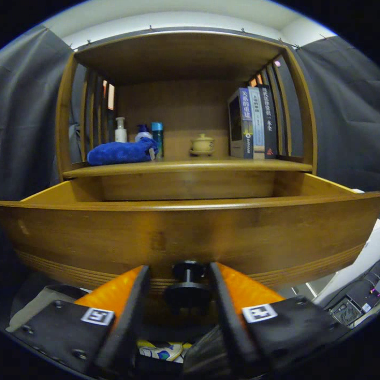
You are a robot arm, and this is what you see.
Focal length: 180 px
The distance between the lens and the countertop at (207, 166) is 12.1 in.
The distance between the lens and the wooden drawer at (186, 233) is 5.4 in.
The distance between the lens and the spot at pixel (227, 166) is 12.2 in.
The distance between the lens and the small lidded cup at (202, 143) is 23.9 in.
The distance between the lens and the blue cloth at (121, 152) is 16.5 in.
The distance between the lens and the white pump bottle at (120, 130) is 23.8 in.
